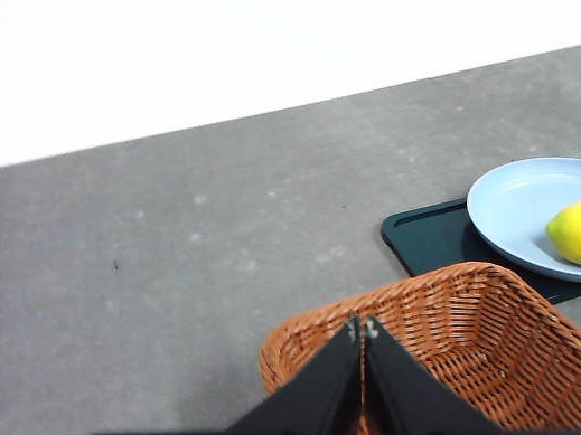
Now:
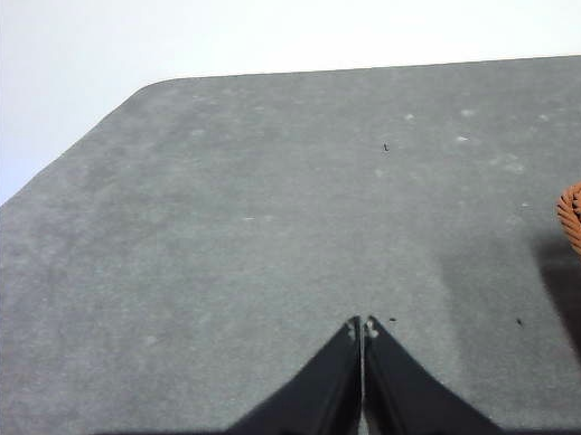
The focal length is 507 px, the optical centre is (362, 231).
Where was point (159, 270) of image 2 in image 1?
out of view
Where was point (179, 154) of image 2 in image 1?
out of view
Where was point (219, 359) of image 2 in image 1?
out of view
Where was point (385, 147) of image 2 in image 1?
[115, 264]
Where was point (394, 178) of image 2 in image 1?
[127, 308]
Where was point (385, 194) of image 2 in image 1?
[118, 333]
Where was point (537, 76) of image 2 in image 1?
[265, 139]
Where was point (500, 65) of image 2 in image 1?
[230, 127]
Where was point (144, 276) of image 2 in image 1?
out of view
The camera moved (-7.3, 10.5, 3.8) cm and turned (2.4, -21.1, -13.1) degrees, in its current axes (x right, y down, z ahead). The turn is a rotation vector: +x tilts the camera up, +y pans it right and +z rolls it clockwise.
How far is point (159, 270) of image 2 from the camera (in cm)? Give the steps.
Match in image 1: out of view, so can't triangulate
Estimated depth ≈ 35.6 cm
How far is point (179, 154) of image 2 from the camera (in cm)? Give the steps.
Match in image 1: out of view, so can't triangulate
Estimated depth ≈ 51.8 cm
